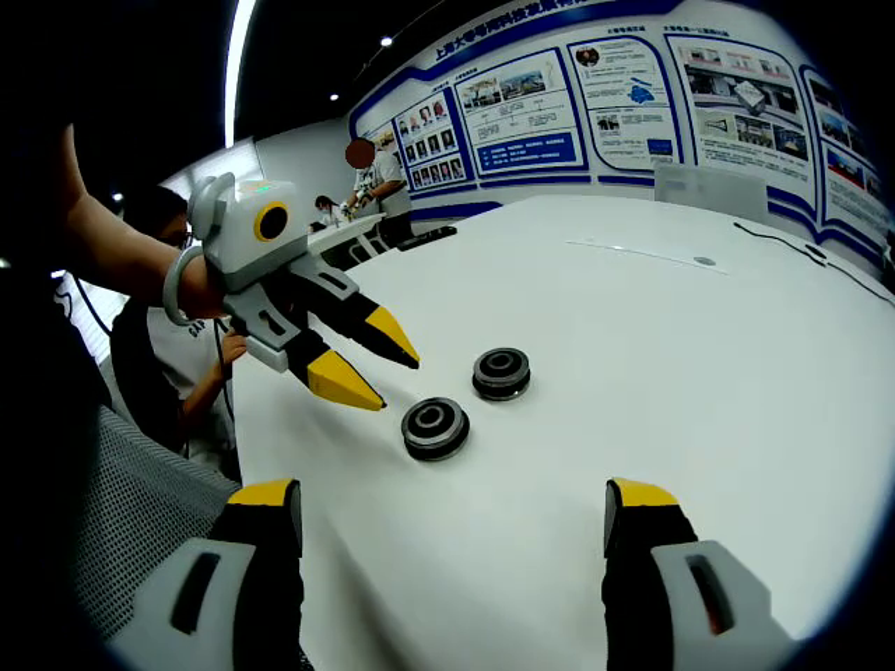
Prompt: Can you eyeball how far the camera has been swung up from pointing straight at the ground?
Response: 60°

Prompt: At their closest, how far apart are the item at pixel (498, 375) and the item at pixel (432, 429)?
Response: 2.6 cm

